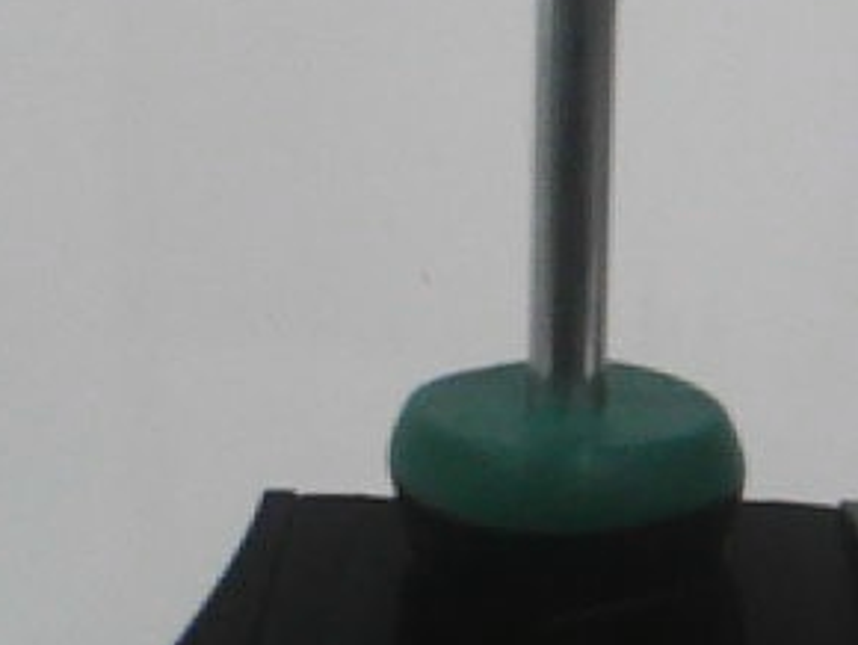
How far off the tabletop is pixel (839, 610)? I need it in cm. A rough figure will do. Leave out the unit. 15
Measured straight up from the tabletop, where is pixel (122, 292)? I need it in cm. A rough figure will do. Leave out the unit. 0
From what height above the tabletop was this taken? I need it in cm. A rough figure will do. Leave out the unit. 25
